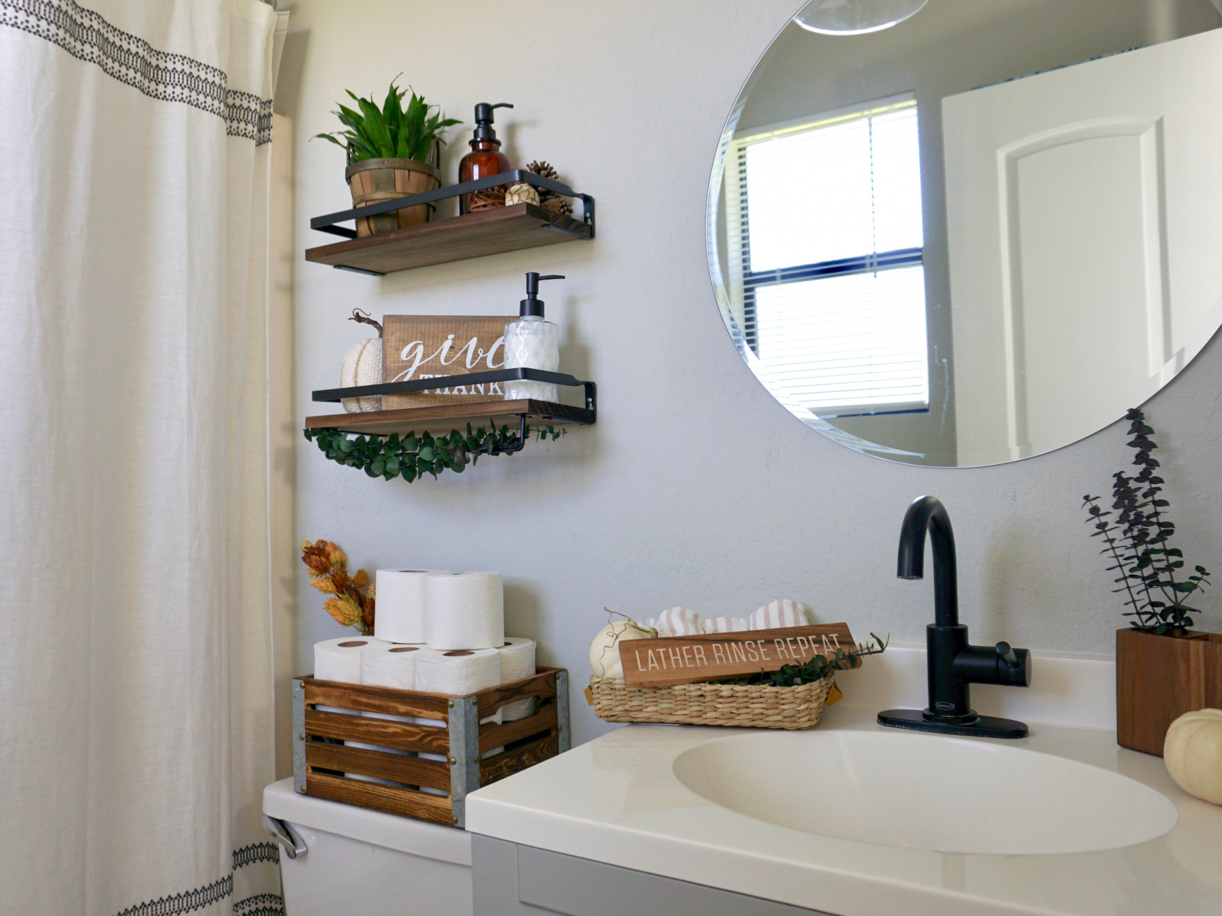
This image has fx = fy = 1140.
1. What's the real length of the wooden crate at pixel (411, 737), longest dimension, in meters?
0.345 meters.
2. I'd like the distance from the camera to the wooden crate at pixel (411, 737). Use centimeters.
140.0 centimeters.
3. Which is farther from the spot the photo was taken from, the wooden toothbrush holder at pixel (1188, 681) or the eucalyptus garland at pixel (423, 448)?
The eucalyptus garland.
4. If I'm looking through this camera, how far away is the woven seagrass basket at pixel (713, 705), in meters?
1.246 meters.
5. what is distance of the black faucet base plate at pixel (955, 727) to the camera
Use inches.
46.9 inches.
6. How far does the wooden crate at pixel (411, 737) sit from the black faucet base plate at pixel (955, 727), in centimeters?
64.4 centimeters.
